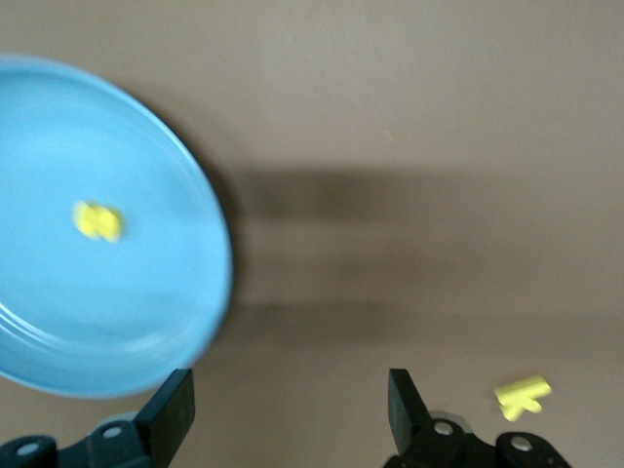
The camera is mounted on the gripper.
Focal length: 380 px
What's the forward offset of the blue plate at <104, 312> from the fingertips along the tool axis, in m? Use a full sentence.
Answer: The fingertips would come level with the blue plate at <104, 312> after a forward move of 0.080 m.
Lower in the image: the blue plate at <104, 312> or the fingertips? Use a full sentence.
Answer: The fingertips are lower in the image.
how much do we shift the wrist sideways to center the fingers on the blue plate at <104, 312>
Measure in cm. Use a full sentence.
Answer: The lateral offset of the blue plate at <104, 312> from the gripper fingertips is 12.6 cm to the left.
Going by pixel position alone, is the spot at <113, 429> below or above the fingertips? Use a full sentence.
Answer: The spot at <113, 429> appears below the fingertips in the picture.
